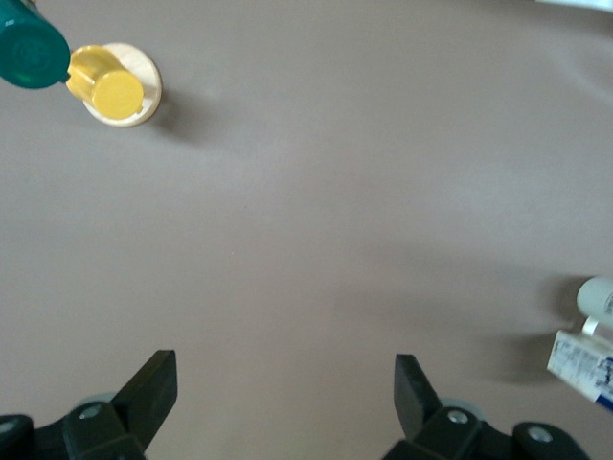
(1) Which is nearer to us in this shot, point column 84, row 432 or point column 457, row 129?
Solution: point column 84, row 432
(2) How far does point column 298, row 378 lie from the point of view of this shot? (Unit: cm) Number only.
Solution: 65.8
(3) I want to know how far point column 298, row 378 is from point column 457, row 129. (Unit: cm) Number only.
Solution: 50.6
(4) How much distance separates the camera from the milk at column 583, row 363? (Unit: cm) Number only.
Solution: 59.0
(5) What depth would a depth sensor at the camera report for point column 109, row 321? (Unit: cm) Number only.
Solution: 65.3
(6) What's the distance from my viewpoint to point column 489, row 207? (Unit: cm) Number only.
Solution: 62.5
